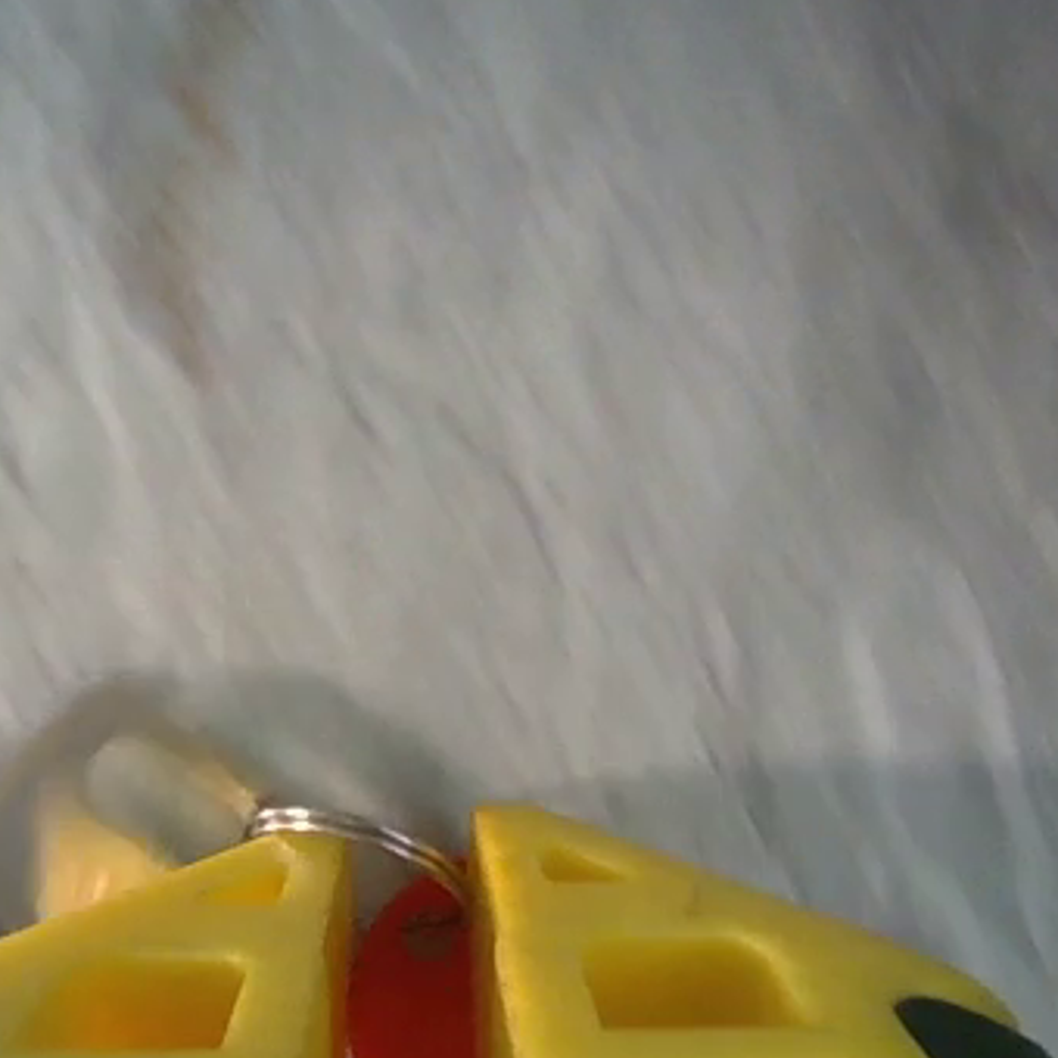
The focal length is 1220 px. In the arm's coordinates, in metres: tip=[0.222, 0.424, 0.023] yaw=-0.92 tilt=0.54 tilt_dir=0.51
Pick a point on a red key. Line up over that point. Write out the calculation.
Red key: pixel (402, 1025)
Going straight down, the gripper lands at: (409, 865)
Gap right in the picture ≈ -0.001 m
Gap up in the picture ≈ -0.012 m
Picture right, in the arm's axes = (cos(yaw), sin(yaw)) = (cos(-0.92), sin(-0.92)) = (0.606, -0.796)
Picture up, in the arm's axes = (-sin(yaw), cos(yaw)) = (0.796, 0.606)
Move = gap right × picture right + gap up × picture up = -0.001 × (0.606, -0.796) + (-0.012) × (0.796, 0.606) = (-0.010, -0.006) m
New position = tip + move = (0.222, 0.424) + (-0.010, -0.006) = (0.212, 0.418) m
Length of the move = √((-0.010)² + (-0.006)²) = 0.012 m
Lined up before the move (within 0.02 m)? 0.012 < 0.02, so yes
